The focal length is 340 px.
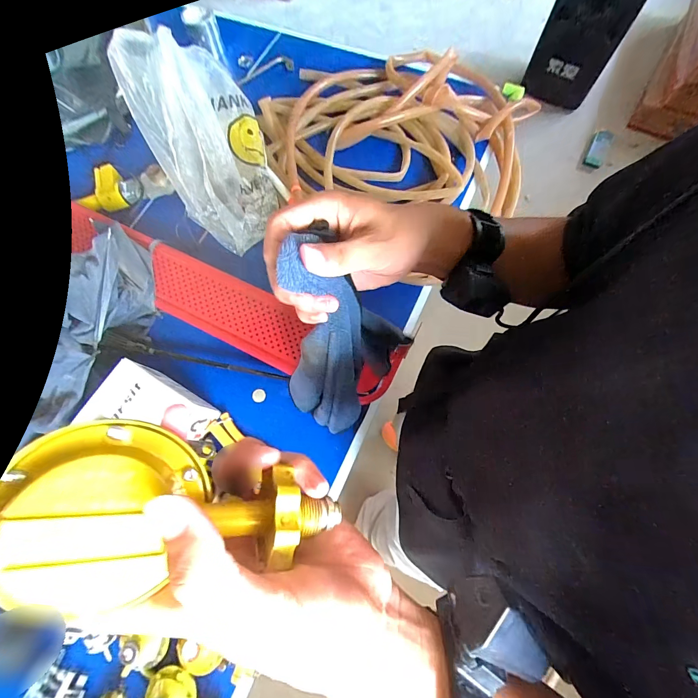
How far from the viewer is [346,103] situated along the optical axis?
1.011 m

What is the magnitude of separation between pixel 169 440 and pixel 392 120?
994 mm

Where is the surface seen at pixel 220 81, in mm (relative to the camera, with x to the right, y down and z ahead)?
(-300, -628, 792)

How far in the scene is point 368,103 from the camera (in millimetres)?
946

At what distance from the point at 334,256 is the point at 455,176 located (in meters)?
0.792

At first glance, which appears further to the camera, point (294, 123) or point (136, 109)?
point (294, 123)

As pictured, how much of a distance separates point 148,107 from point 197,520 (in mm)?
936

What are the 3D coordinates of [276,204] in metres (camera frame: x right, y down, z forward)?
(-0.188, -0.373, 0.872)

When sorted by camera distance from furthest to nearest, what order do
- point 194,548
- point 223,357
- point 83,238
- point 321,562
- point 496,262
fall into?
point 83,238
point 223,357
point 496,262
point 321,562
point 194,548

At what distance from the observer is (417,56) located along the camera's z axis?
109.5 cm

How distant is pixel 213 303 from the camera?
0.755 meters

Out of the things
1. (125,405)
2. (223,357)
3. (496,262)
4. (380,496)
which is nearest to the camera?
(496,262)

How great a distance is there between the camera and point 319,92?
110.9cm

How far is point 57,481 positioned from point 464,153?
1035mm

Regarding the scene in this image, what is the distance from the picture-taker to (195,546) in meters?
0.120

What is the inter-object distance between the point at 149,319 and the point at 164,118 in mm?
446

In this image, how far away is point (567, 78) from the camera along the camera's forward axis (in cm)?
201.4

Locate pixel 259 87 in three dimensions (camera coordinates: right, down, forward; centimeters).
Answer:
(-32.2, -93.9, 121.3)

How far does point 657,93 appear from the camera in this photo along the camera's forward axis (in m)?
1.840

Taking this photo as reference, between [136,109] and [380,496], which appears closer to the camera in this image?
[136,109]

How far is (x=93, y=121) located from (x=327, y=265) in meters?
1.267

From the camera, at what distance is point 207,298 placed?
0.759 m

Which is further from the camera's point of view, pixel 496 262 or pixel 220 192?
pixel 220 192
